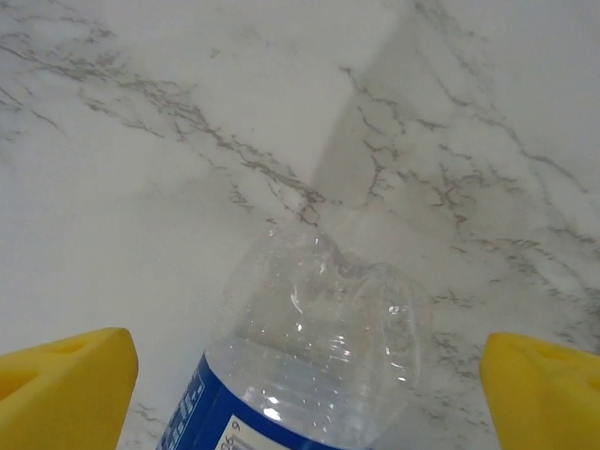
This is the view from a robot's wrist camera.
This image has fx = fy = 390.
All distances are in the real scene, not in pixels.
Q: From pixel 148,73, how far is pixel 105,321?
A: 9.2 cm
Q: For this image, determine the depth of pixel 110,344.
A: 8.5 cm
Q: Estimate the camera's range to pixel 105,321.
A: 14.0 cm
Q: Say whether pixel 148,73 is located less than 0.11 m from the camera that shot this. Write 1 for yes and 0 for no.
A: 0
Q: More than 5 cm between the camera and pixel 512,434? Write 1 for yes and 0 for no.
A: 1
